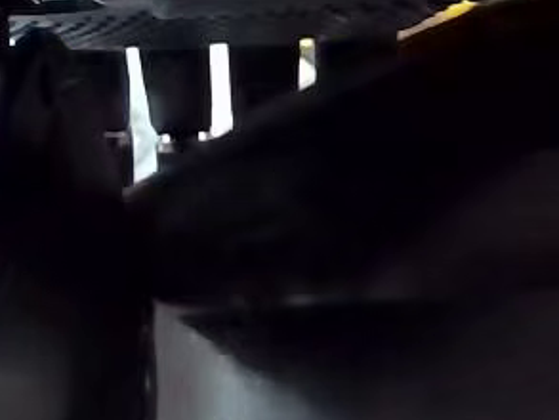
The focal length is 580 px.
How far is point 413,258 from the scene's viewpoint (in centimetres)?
9.6

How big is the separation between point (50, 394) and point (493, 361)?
0.07 metres

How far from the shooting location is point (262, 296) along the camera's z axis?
9.8 cm

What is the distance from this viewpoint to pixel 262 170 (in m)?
0.07

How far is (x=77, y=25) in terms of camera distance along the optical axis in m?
0.07

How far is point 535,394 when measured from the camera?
0.310 ft

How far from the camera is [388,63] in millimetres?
74

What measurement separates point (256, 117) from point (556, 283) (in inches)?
1.99

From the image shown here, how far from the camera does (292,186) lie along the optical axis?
74 mm

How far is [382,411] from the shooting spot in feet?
0.32

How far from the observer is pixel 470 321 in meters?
0.10

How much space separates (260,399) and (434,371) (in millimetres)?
29

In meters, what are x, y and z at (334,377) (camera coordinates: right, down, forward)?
(0.009, 0.029, 0.108)

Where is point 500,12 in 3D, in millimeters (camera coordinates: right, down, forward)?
(25, -23, 72)

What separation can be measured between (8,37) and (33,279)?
2.3 cm

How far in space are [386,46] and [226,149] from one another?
24 millimetres

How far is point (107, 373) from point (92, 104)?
2.9cm

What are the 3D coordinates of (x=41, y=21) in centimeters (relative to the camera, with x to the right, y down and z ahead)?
(-2.8, -2.2, 6.2)
